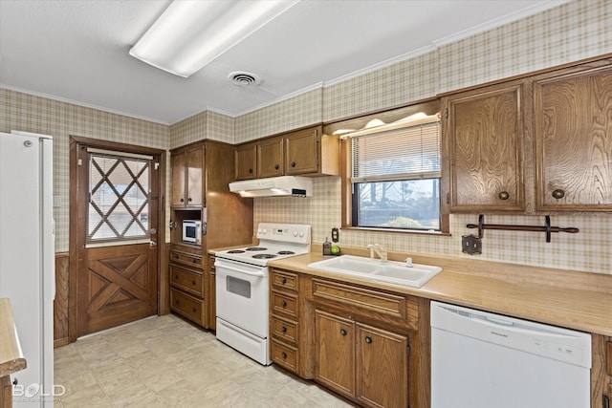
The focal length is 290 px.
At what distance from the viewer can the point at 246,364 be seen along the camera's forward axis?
2.57m

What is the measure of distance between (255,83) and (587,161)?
2351 millimetres

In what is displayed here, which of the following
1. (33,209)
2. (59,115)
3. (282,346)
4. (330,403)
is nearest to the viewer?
(33,209)

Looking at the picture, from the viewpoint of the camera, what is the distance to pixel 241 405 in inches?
80.5

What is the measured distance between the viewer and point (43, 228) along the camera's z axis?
1.62 meters

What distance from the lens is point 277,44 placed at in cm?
202

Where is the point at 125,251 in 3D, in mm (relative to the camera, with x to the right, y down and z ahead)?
(-2145, 569, 3488)

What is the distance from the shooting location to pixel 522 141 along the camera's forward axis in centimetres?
161

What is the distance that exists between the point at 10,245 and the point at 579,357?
8.92ft

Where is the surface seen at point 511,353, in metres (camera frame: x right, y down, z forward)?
(0.96, 0.70, 1.37)

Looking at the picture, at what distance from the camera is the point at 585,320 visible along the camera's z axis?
4.06 ft

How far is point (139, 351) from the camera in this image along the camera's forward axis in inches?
111

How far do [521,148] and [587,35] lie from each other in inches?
24.8

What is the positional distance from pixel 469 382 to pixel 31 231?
95.7 inches

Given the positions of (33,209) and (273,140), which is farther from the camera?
(273,140)

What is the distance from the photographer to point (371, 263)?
7.91 feet

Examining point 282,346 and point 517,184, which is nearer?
point 517,184

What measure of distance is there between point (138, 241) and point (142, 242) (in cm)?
4

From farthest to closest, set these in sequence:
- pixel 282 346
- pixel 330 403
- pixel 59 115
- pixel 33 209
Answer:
pixel 59 115, pixel 282 346, pixel 330 403, pixel 33 209

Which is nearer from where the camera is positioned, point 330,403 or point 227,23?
point 227,23

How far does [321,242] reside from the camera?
2.95 metres

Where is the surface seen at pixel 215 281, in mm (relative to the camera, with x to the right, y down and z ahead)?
(-963, 825, 3123)

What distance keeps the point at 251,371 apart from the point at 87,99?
3.16m
